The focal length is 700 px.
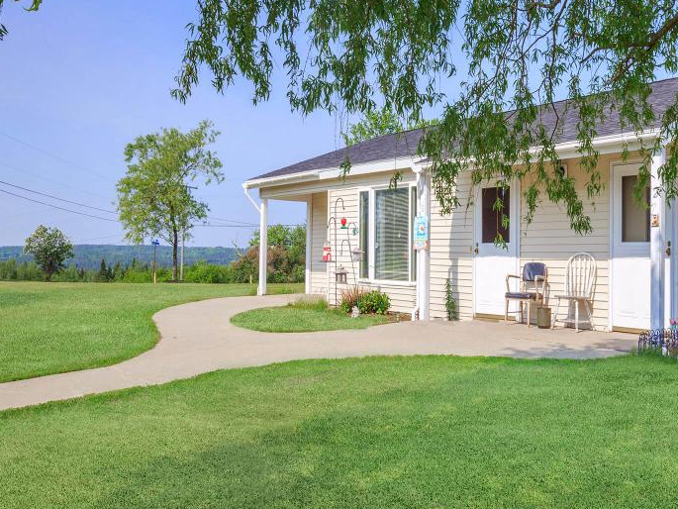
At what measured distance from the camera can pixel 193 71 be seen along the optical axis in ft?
15.3

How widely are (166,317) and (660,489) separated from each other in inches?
411

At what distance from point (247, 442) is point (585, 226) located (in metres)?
2.73

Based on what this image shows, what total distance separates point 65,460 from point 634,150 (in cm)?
761

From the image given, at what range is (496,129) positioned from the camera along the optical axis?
469 centimetres

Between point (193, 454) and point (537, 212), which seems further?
point (537, 212)

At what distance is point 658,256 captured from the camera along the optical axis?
8474 millimetres

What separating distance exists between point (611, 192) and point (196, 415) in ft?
23.0

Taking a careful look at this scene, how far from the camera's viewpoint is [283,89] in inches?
193

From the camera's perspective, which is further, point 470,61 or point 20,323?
point 20,323

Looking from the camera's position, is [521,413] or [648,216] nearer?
[521,413]

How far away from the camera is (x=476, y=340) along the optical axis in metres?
9.42

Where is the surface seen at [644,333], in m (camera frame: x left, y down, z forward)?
(-3.74, 0.95, 8.18)

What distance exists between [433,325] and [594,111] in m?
6.58

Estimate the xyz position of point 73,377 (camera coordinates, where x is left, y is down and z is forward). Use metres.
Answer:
(2.65, 1.26, 7.29)

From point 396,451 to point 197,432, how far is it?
150cm

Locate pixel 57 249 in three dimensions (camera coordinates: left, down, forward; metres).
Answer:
(12.30, -0.16, 32.46)

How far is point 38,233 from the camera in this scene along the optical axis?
107ft

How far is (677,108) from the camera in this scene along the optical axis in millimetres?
4794

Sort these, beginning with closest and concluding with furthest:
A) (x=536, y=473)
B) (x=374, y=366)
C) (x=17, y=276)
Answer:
(x=536, y=473) < (x=374, y=366) < (x=17, y=276)

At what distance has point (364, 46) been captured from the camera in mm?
4873

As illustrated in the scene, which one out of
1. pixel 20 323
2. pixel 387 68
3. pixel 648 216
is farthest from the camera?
pixel 20 323

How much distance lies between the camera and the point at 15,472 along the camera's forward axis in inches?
163
